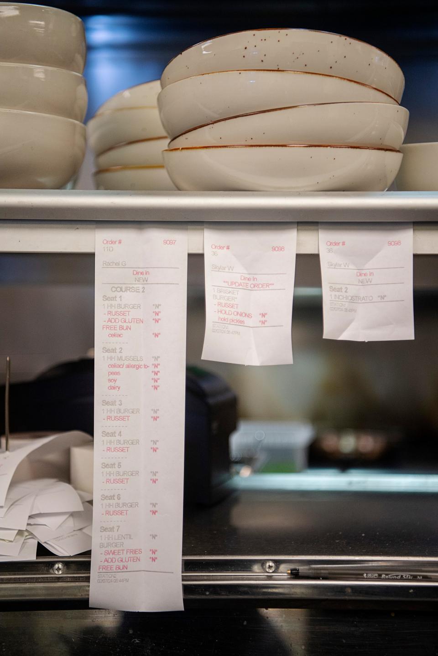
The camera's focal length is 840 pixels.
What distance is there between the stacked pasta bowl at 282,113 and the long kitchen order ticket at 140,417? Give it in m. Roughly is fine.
~0.29 meters
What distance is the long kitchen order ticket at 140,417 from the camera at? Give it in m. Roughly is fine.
~0.74 meters
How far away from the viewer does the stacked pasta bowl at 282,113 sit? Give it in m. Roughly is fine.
~0.71 meters
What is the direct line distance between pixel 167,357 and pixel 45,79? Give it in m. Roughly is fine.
~0.27 meters
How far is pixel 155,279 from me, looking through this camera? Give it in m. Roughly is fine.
~0.74 meters
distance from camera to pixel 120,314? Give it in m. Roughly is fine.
~0.74 meters
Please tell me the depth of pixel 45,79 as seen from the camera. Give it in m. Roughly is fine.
~0.74 meters
